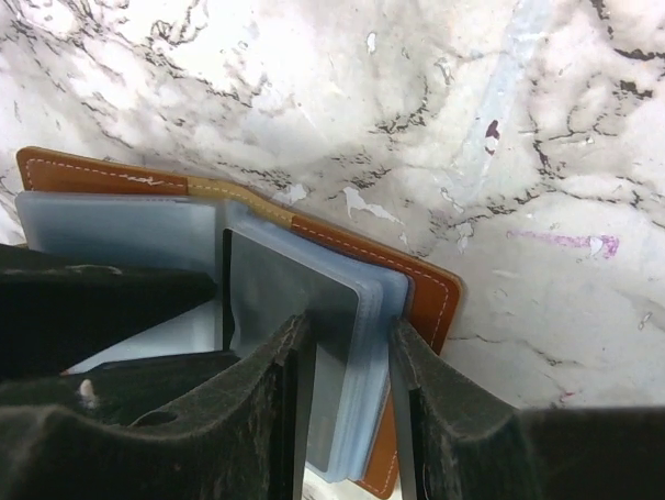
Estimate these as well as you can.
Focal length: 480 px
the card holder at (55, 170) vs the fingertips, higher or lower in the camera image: Higher
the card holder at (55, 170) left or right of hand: Left
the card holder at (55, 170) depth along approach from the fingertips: 50 mm
